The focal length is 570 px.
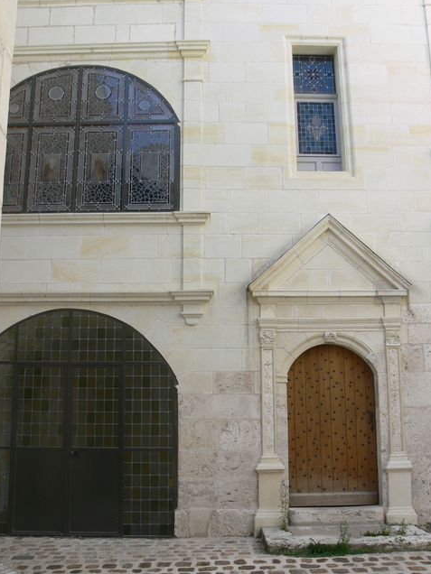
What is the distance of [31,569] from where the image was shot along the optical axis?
206 inches

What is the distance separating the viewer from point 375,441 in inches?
260

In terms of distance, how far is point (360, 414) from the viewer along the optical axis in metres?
6.65

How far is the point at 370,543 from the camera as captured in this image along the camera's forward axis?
564cm

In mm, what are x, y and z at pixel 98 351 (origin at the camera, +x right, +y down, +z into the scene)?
(-1352, 749, 6613)

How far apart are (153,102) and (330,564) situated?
5582mm

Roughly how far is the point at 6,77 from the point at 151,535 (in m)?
5.28

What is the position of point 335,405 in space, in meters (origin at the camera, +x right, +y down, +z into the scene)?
(1.40, 1.39, 6.65)

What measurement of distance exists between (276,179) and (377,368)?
2570 mm

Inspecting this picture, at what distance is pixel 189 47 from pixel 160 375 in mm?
4128

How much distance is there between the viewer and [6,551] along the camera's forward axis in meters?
5.75

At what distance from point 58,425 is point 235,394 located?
2.04m

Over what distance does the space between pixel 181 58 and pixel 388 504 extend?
591cm

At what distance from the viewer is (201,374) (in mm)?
6539

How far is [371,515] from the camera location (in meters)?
6.24

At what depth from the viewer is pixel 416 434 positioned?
6461mm

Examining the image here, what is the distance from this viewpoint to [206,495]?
630 centimetres

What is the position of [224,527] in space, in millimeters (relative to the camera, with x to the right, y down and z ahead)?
(99, 2628, 6227)
